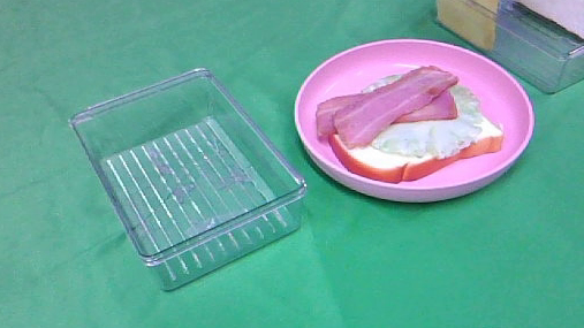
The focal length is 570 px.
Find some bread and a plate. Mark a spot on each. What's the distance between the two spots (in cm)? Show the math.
Bread: pixel (573, 0), depth ≈ 60.7 cm
Plate: pixel (349, 71), depth ≈ 57.2 cm
Offset in the image plane ≈ 25.3 cm
Depth offset = 60.7 - 57.2 = 3.5 cm
Total distance = √(offset in the image plane² + depth offset²) = √(25.3² + 3.5²) = 25.5 cm
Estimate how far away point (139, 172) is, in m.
0.52
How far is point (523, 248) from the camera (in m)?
0.44
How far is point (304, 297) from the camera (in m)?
0.42
